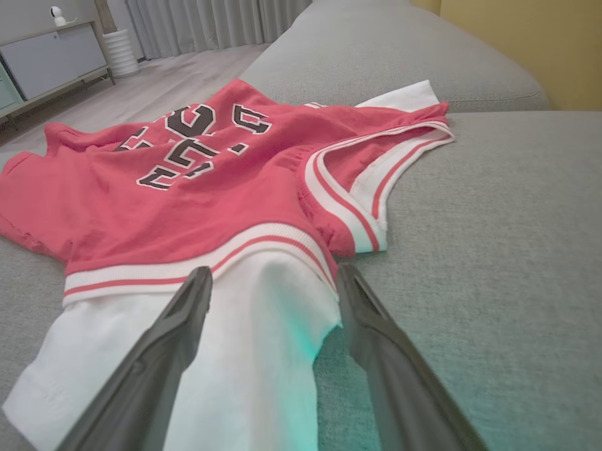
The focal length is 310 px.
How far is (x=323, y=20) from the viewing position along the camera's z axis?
1.122 meters

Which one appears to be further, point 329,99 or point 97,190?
point 329,99

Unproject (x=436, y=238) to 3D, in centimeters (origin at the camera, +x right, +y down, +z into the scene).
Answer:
(7.0, 0.7, 16.8)

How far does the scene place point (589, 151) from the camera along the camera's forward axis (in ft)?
0.774

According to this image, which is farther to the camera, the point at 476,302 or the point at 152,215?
the point at 152,215

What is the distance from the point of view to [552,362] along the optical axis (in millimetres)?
116

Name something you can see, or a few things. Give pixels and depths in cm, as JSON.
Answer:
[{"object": "white sleeve", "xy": [220, 350], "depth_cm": 11.2}]

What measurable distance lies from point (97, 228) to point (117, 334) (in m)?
0.082

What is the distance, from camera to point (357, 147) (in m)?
0.247

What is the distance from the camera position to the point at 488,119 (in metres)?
0.303

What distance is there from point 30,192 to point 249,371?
26.3cm

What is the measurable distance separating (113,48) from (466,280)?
3484mm

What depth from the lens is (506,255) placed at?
156 millimetres

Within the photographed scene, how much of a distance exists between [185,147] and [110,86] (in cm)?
304.1

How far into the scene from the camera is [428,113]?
29.2cm

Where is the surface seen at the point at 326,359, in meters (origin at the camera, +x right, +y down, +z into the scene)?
(0.010, 0.054, 0.121)

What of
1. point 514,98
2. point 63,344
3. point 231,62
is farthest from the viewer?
point 231,62

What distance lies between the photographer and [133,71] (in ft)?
9.610
